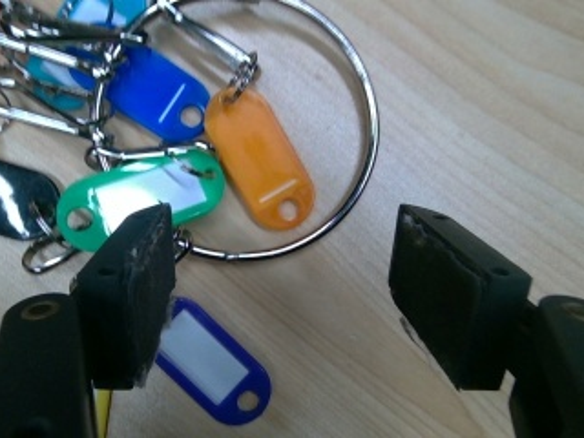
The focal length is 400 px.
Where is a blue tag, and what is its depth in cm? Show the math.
Pixel: (218, 364)
Edge pixels: (184, 391), (233, 340)
Apparent size = √((233 − 184)² + (391 − 340)²) = 71 px
Physical size ≈ 2.1 cm
Depth = focal length × physical size / apparent size = 400 × 2.1 / 71 = 11.8 cm
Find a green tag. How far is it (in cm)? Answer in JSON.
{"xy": [139, 196], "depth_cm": 11.3}
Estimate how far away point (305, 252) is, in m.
0.128
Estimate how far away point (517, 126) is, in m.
0.138
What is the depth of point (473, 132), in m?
0.136
